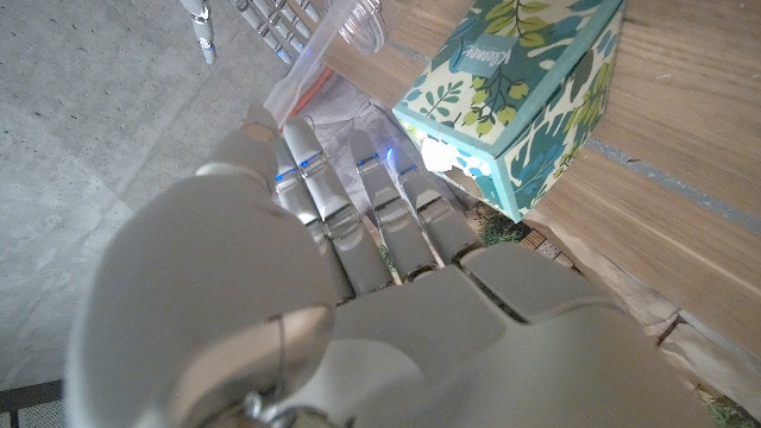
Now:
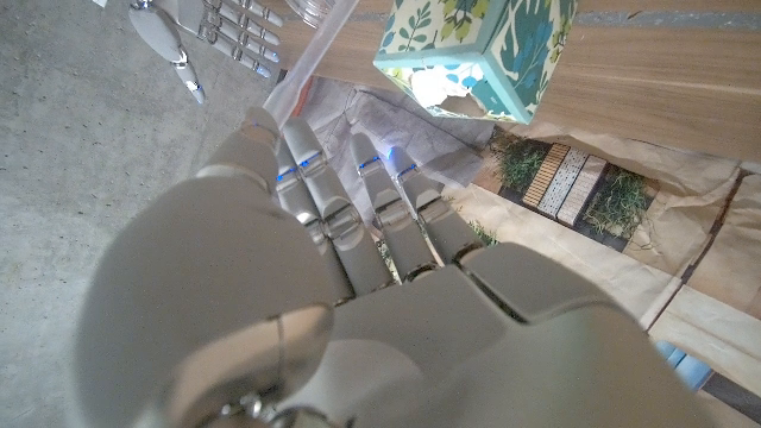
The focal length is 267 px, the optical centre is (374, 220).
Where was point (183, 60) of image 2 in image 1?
[204, 15]
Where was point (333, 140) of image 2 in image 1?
[334, 142]
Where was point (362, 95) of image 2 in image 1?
[374, 110]
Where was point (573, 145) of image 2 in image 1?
[550, 238]
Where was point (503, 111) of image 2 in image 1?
[498, 205]
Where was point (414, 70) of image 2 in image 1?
[428, 136]
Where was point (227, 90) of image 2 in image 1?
[243, 50]
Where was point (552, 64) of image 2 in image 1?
[553, 179]
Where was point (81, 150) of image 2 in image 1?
[61, 50]
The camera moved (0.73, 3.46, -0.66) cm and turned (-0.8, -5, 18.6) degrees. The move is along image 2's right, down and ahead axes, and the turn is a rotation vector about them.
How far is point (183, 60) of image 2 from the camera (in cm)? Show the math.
Match in image 1: (204, 15)
Lens distortion: small, but non-square pixels can throw off triangulation
Depth by eye ≈ 37.0 cm
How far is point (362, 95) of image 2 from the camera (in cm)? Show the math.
Match in image 1: (374, 110)
Lens distortion: small, but non-square pixels can throw off triangulation
Depth by eye ≈ 76.4 cm
